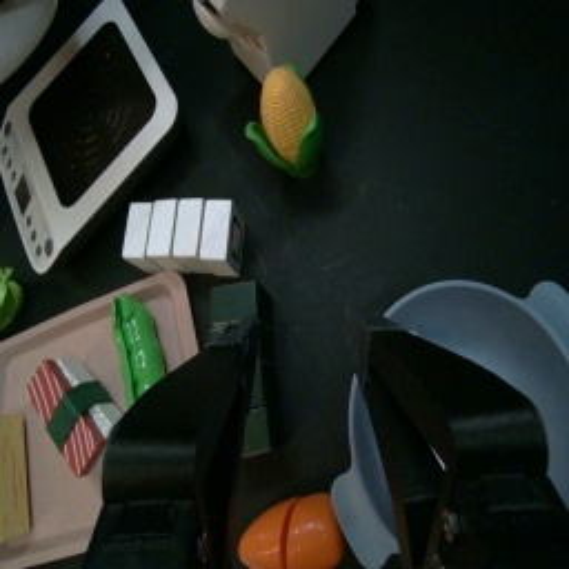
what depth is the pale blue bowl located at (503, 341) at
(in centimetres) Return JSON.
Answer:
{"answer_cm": 20.1}
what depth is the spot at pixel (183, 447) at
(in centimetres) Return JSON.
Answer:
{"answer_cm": 7.1}
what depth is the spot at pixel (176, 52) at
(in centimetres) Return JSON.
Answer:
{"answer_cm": 34.6}
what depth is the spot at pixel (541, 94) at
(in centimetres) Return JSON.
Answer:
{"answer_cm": 24.4}
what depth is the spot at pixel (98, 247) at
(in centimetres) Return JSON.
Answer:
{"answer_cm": 31.9}
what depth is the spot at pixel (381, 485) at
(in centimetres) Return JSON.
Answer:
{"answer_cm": 19.8}
